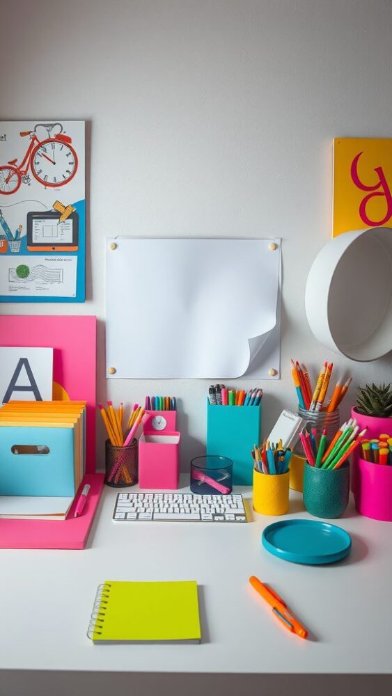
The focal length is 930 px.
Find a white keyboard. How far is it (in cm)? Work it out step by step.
Position in the image: (178, 508)
Edge pixels: (115, 507), (244, 508)
Apparent size = √((244 - 115)² + (508 - 507)²) = 129 px
Physical size ≈ 26.7 cm
Depth = focal length · physical size / apparent size = 930 · 26.7 / 129 = 192.5 cm
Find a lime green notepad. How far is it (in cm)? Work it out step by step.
Position in the image: (145, 612)
Edge pixels: (91, 614), (197, 610)
Apparent size = √((197 - 91)² + (614 - 610)²) = 106 px
Physical size ≈ 17.9 cm
Depth = focal length · physical size / apparent size = 930 · 17.9 / 106 = 157.0 cm
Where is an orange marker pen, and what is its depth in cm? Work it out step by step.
Position in the image: (278, 607)
Edge pixels: (251, 575), (305, 637)
Apparent size = √((305 - 251)² + (637 - 575)²) = 82 px
Physical size ≈ 14.0 cm
Depth = focal length · physical size / apparent size = 930 · 14.0 / 82 = 158.8 cm
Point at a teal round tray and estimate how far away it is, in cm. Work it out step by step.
Position in the image: (306, 541)
Edge pixels: (261, 537), (350, 546)
Apparent size = √((350 - 261)² + (546 - 537)²) = 89 px
Physical size ≈ 17.4 cm
Depth = focal length · physical size / apparent size = 930 · 17.4 / 89 = 181.8 cm
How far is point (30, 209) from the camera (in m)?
2.10
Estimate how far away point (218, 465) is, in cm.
208.8
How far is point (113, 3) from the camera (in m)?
2.06
